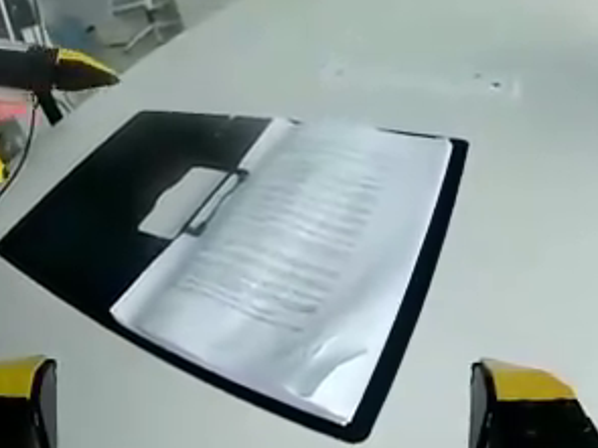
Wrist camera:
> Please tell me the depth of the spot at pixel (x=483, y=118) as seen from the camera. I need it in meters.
I'd estimate 0.445 m.
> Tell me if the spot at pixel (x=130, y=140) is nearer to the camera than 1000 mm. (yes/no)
Yes
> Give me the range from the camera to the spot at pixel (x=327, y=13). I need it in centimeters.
Its depth is about 80.1 cm.
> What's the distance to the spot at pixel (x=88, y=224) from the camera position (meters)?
Roughly 0.442 m from the viewpoint.
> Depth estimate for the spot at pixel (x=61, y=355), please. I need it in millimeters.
About 316 mm from the camera.
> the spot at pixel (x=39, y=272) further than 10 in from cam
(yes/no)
Yes
